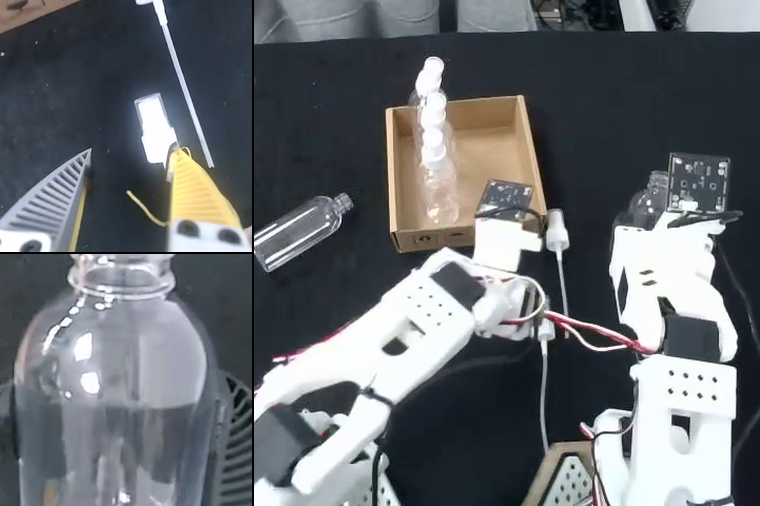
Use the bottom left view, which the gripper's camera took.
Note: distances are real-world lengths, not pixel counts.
[request] How far would I have to move to get from pixel (215, 303) to pixel (178, 260) in a straight line? Answer in a sentence.
[reply] It comes to 0.030 meters.
[request] How far would I have to move to get from pixel (233, 362) to pixel (19, 261) in a straight line? Answer in a sentence.
[reply] It comes to 0.118 meters.
[request] What's the distance to pixel (19, 261) from the camera position? Answer in a sentence.
[reply] The depth is 0.266 meters.
